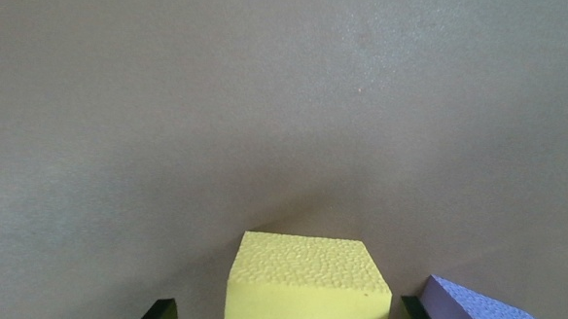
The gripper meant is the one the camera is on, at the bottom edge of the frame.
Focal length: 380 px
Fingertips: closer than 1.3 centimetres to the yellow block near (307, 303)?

no

